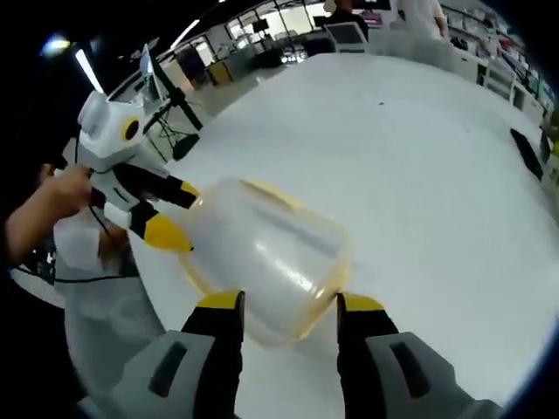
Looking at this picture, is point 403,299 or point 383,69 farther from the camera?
point 383,69

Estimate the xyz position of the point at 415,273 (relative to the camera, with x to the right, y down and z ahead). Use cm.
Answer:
(13.6, 6.5, 15.4)

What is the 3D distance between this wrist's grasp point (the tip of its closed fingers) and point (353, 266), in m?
0.080

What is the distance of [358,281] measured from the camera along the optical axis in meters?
0.172

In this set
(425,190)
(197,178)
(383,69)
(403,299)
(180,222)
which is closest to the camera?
(403,299)

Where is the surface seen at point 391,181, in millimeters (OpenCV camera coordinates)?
(141, -42, 219)

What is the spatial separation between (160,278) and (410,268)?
368 mm

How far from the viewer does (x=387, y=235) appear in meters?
0.186

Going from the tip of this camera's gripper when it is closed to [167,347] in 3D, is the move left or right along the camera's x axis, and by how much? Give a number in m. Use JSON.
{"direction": "left", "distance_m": 0.055}

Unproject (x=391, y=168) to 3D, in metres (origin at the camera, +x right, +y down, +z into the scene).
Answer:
(0.149, -0.062, 0.228)

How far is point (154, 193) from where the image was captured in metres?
0.181

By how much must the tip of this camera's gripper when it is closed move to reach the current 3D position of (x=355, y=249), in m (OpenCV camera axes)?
(0.064, -0.015, 0.063)

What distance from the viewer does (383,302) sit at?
0.499 feet

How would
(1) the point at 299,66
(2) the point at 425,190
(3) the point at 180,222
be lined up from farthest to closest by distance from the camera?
(1) the point at 299,66 > (3) the point at 180,222 > (2) the point at 425,190

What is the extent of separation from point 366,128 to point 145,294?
0.518 meters

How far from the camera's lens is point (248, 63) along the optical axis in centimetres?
366.9

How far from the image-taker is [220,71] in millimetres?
3506

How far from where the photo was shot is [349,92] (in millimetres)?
375

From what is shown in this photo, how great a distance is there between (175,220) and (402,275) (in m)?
0.374

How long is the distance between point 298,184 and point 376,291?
0.574ft

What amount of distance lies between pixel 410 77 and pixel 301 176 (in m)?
0.555

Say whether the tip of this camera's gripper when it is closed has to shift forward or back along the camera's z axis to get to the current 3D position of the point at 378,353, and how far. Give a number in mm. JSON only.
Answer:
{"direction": "back", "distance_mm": 83}

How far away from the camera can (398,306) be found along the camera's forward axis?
14.4cm

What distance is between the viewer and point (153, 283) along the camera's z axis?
0.252 metres

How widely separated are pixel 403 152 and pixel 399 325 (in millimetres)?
241

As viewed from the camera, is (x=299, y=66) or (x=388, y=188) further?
(x=299, y=66)

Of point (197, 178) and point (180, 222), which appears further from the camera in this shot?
point (197, 178)
